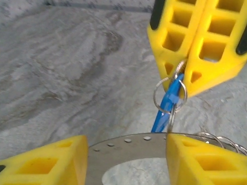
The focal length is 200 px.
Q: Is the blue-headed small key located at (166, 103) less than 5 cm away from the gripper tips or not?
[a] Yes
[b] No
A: a
